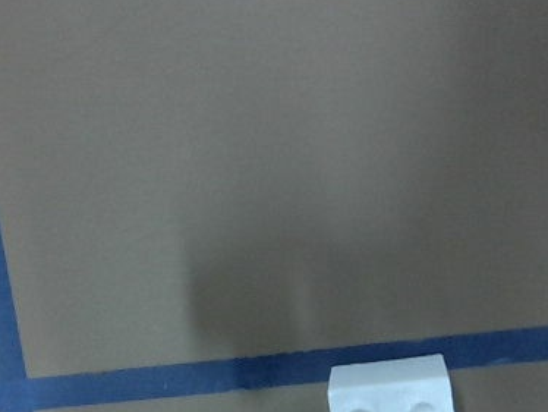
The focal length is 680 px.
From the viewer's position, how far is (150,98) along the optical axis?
19.7 cm

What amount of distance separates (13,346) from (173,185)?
70mm

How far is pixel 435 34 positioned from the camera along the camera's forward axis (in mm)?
184

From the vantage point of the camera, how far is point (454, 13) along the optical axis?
18.3cm

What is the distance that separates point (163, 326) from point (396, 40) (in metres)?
0.10

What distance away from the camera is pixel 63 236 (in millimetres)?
203

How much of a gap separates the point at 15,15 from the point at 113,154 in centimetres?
4.8

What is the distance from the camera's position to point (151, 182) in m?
0.20

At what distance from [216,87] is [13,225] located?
0.07m

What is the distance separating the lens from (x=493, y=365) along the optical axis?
187 mm

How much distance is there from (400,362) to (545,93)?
3.27 inches

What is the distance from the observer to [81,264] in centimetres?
20.3

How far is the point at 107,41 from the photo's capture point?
197mm

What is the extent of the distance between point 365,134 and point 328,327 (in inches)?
2.20

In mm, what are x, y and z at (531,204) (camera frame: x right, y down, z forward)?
(70, 0, 183)

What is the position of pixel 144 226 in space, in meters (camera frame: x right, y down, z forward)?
(-0.038, 0.006, 0.200)

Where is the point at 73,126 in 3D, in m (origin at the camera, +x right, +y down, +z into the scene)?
(-0.057, -0.023, 0.201)

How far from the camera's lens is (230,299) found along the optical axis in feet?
0.65
